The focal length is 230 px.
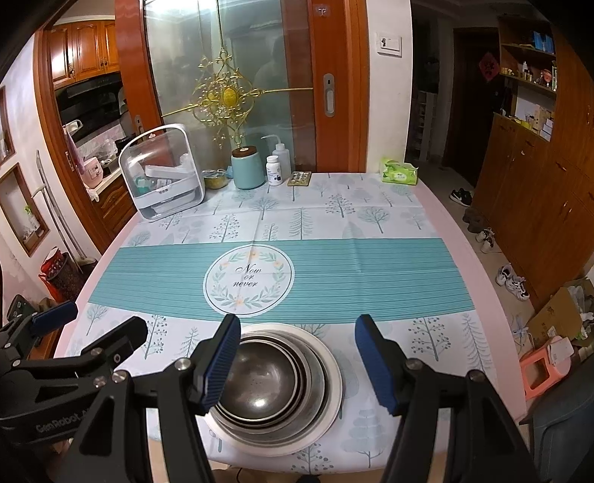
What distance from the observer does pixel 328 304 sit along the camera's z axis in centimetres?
41.9

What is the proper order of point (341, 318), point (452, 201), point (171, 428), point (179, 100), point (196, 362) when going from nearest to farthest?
point (171, 428), point (196, 362), point (341, 318), point (179, 100), point (452, 201)

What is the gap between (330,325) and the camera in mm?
385

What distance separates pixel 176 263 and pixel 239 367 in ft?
1.24

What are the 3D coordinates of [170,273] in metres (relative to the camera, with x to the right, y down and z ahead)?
(-0.314, 0.074, 0.507)

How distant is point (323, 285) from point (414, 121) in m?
3.03

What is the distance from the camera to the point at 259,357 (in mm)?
267

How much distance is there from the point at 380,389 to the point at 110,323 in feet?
1.94

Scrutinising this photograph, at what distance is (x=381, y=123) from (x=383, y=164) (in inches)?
6.16

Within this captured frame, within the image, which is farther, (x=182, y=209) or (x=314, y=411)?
(x=182, y=209)

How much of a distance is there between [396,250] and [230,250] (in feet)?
1.31

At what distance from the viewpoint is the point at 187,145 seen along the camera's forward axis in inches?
23.76

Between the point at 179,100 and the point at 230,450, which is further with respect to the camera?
the point at 179,100

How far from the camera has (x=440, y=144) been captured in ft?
8.68

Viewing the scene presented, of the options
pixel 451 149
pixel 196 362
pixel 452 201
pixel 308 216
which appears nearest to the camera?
pixel 196 362

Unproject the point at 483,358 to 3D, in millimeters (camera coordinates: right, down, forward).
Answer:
(349, 208, 281)

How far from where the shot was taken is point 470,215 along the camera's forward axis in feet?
5.75

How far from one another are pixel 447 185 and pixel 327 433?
2880 mm

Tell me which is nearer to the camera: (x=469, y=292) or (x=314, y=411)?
(x=314, y=411)

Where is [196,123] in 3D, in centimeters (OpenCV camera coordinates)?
(-39.3, -47.1, 76.4)

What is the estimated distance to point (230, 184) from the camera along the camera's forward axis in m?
0.83

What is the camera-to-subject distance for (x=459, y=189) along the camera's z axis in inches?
81.22

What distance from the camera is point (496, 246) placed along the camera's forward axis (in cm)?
147.2
